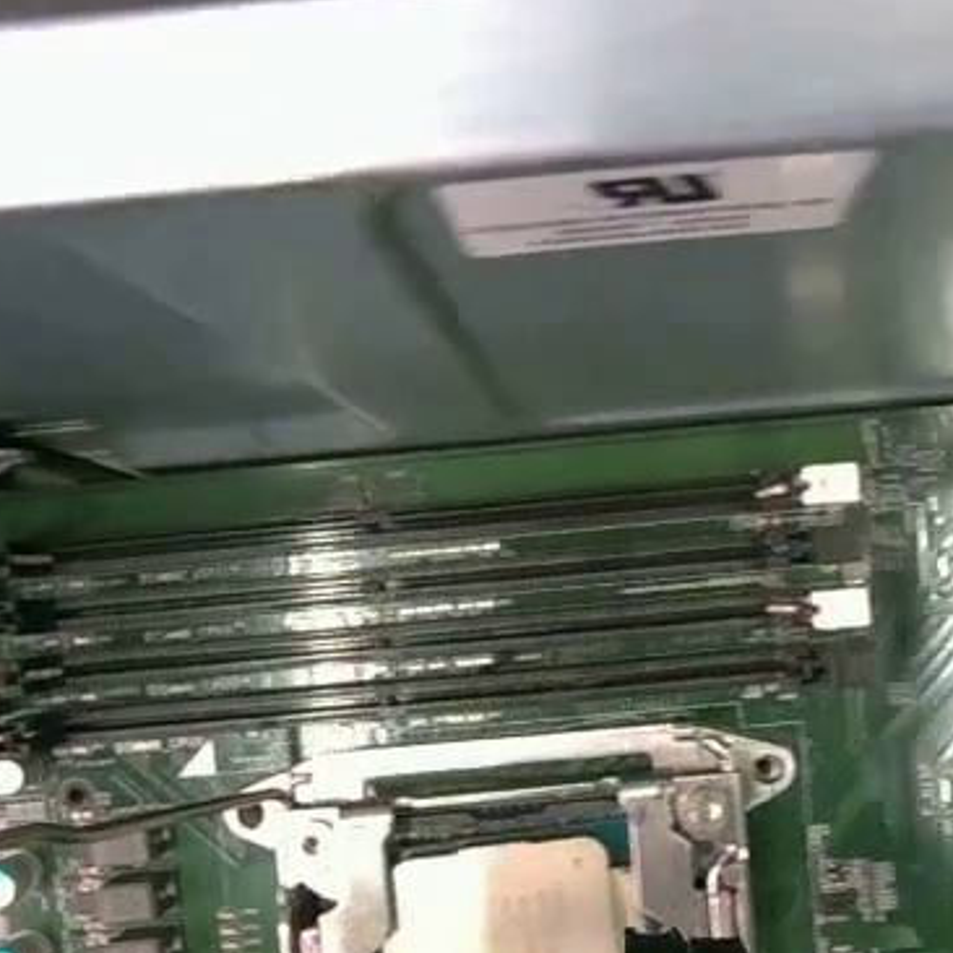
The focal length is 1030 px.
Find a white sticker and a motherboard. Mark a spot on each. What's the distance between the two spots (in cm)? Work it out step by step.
White sticker: pixel (667, 201), depth ≈ 7.8 cm
Motherboard: pixel (894, 701), depth ≈ 19.1 cm
Difference across the image ≈ 6.9 cm
Depth difference = 19.1 − 7.8 = 11.3 cm
Distance = √(difference across the image² + depth difference²) = √(6.9² + 11.3²) = 13.2 cm
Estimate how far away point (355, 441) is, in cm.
18.1
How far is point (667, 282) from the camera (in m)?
0.10
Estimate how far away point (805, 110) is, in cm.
6.6
